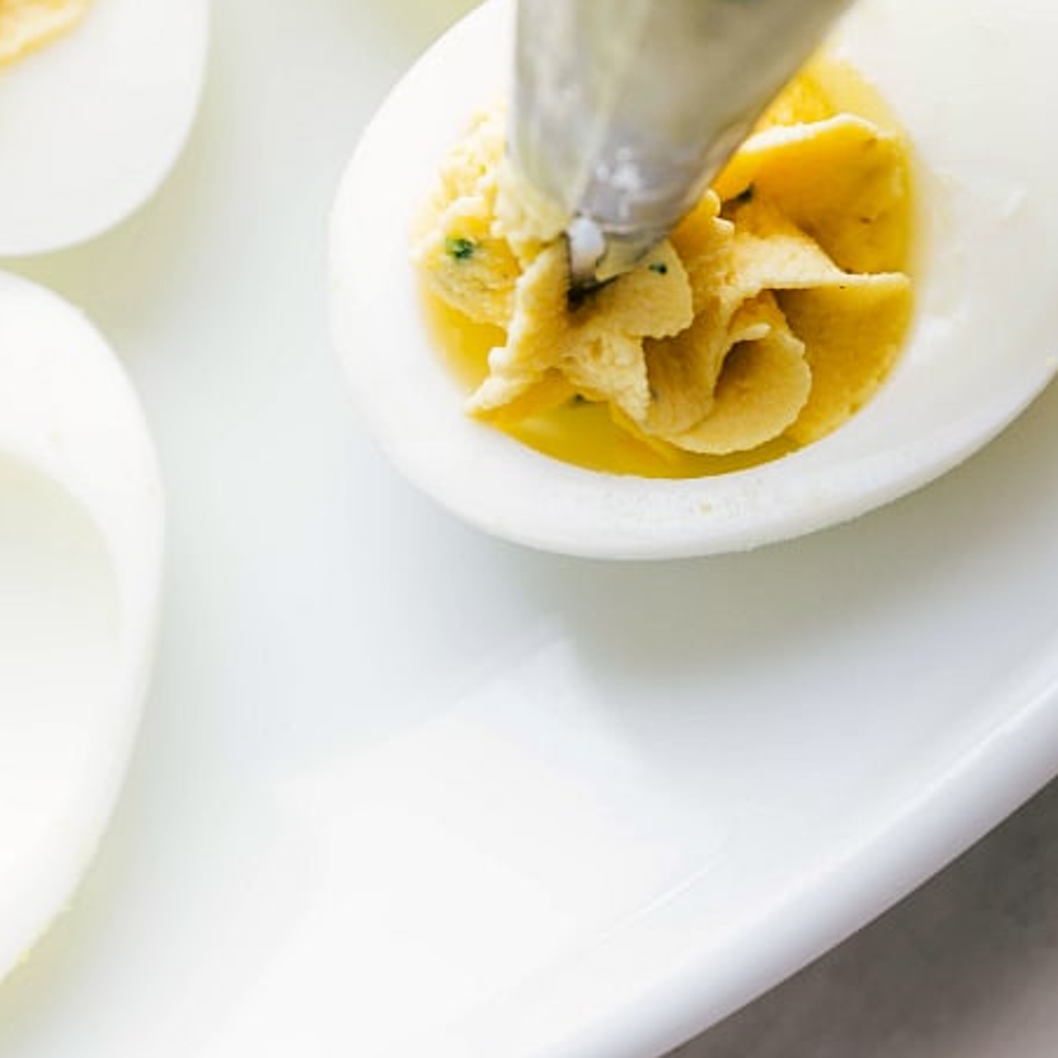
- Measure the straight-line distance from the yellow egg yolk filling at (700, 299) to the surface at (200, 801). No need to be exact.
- That's roughly 2 inches.
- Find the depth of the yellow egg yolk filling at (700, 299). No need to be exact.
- Its depth is about 9 inches.
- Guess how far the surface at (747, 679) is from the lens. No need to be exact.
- About 10 inches from the camera.
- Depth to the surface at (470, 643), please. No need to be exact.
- The depth is 10 inches.
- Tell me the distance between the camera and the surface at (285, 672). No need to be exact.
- Estimated at 10 inches.
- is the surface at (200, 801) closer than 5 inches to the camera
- no
